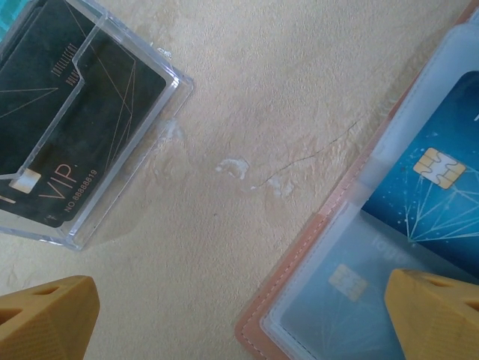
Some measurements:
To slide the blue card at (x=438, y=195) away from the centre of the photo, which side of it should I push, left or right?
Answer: Left
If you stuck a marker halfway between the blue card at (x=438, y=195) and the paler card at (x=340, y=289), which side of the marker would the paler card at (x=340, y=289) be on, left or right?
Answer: Left
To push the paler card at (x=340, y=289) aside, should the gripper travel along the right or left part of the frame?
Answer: Right
